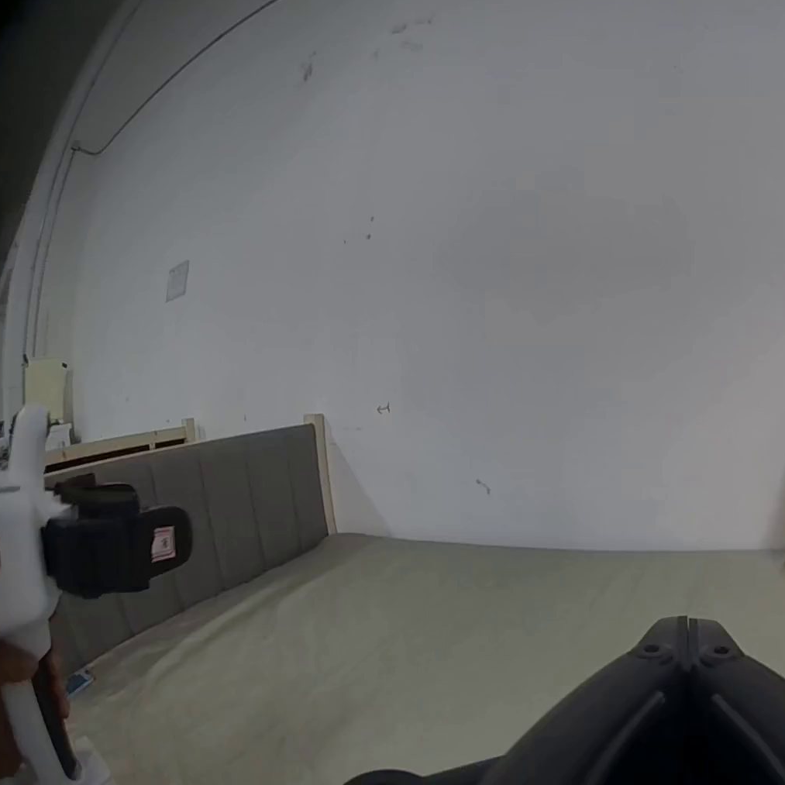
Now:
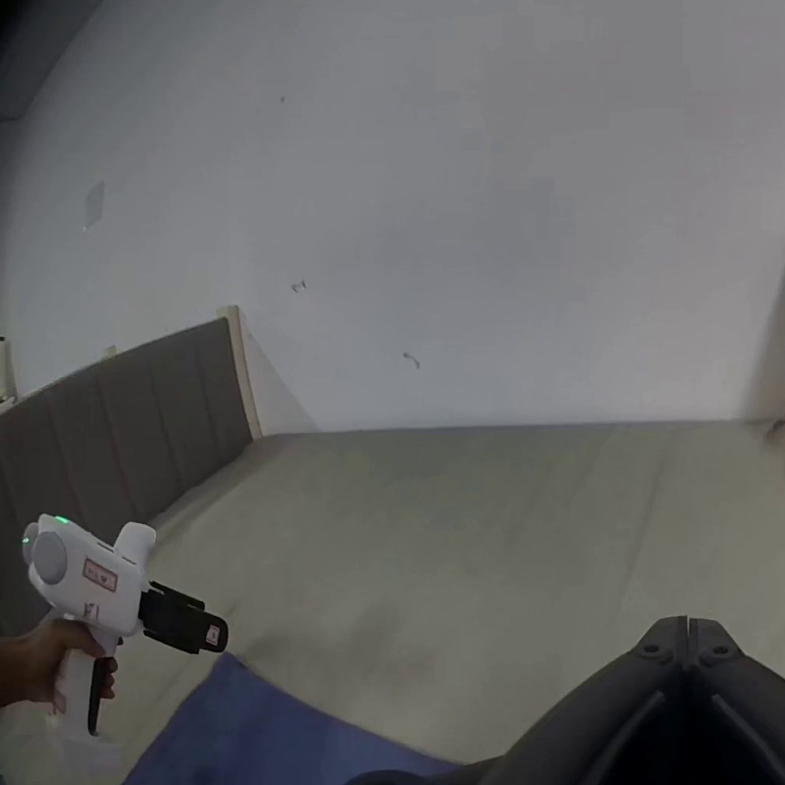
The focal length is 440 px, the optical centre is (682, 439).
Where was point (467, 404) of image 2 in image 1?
[529, 527]
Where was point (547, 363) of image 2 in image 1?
[600, 497]
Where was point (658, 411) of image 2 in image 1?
[693, 540]
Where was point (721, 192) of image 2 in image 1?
[746, 354]
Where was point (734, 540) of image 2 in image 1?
[749, 648]
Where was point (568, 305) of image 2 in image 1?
[619, 450]
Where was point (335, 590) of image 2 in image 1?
[428, 669]
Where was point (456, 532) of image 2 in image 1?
[528, 634]
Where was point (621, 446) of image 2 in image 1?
[662, 571]
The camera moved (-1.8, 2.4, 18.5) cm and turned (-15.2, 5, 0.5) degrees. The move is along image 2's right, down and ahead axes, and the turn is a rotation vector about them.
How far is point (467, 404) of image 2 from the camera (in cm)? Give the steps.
In image 1: (529, 527)
Lens distortion: too large to triangulate
Depth: about 97.9 cm
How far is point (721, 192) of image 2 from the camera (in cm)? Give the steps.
In image 1: (746, 354)
Lens distortion: too large to triangulate
Depth: about 87.6 cm
